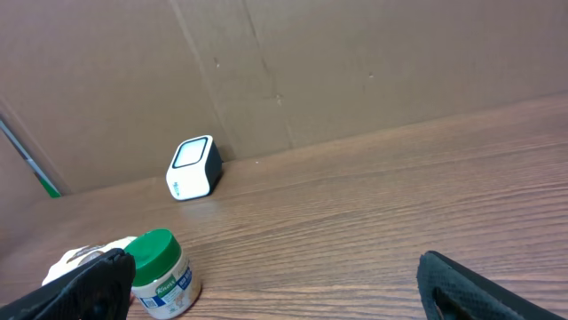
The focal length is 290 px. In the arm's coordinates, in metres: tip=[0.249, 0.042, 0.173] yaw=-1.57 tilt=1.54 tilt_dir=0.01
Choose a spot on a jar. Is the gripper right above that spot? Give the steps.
Jar: at (166, 284)
Going straight down, the gripper lands: below the picture
Error right in the picture ~ -0.174 m
Error up in the picture ~ 0.145 m
Picture right, in the arm's axes = (cos(yaw), sin(yaw)) = (cos(-1.57), sin(-1.57)) = (0.001, -1.000)
Picture up, in the arm's axes = (-sin(yaw), cos(yaw)) = (1.000, 0.001)
Move = error right * picture right + error up * picture up = -0.174 * (0.001, -1.000) + 0.145 * (1.000, 0.001) = (0.145, 0.174) m
New position = tip + move = (0.249, 0.042) + (0.145, 0.174) = (0.394, 0.216) m
Distance to move = sqrt(0.145**2 + 0.174**2) = 0.226 m
Lined up (within 0.02 m)? 0.226 >= 0.02, so no
